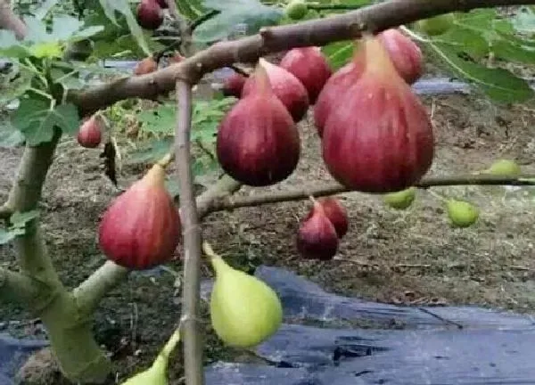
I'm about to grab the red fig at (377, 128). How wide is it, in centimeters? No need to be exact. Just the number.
6

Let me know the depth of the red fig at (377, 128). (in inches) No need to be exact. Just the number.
28

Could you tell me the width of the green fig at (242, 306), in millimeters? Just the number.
41

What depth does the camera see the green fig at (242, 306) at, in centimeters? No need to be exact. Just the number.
78

